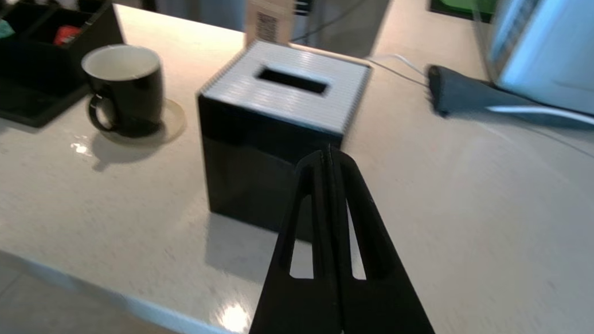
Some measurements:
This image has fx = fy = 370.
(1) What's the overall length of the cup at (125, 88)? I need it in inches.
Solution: It comes to about 4.6 in.
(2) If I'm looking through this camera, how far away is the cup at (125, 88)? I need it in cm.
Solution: Roughly 43.3 cm.
